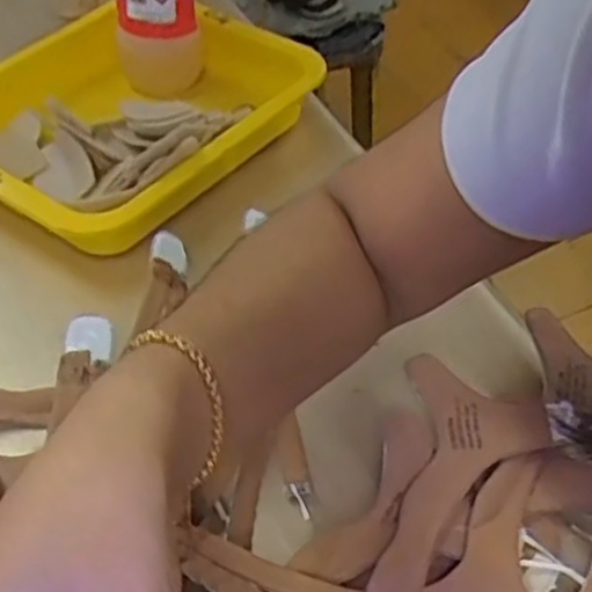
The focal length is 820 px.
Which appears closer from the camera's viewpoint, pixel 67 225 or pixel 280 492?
pixel 280 492

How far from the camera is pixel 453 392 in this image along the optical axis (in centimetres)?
43.4

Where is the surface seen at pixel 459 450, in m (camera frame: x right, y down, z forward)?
(0.084, 0.080, 0.415)

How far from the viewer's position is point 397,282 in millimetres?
380

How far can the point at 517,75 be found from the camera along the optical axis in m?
0.30

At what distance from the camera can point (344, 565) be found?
1.206 ft

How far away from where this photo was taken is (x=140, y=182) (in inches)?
20.56

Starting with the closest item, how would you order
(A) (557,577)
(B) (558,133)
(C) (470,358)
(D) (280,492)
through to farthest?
(B) (558,133), (A) (557,577), (D) (280,492), (C) (470,358)

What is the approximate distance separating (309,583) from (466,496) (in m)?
0.09

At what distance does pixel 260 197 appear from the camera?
1.981 ft

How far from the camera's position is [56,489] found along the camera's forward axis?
0.20 metres

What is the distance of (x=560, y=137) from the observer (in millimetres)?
290

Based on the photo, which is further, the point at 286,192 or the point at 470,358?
the point at 286,192

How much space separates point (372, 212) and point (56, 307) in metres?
0.24

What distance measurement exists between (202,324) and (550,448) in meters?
0.22

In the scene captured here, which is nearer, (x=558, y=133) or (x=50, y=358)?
(x=558, y=133)

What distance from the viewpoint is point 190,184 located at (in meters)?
0.54

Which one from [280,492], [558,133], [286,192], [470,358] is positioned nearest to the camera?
[558,133]

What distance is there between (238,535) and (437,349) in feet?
0.54

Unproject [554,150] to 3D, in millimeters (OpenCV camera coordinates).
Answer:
(89, -49, 295)

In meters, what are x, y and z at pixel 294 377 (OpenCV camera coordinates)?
(0.000, 0.034, 0.334)

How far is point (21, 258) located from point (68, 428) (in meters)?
0.35

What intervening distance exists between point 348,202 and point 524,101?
4.26 inches
